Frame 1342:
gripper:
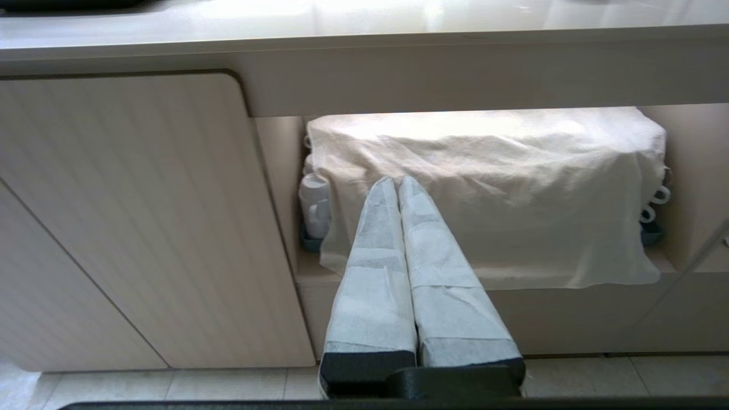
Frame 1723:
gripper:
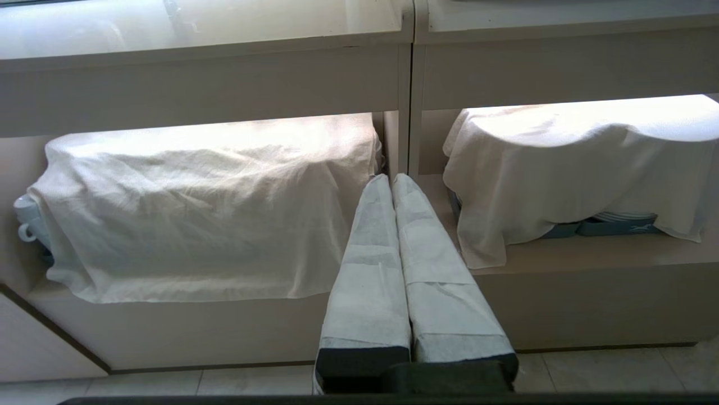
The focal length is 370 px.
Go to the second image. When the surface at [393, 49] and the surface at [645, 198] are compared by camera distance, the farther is the surface at [645, 198].
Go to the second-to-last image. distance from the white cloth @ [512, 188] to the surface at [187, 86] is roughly 61.0 cm
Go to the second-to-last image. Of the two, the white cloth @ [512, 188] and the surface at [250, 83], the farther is the white cloth @ [512, 188].
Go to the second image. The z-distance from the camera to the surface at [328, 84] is 47.4 cm.
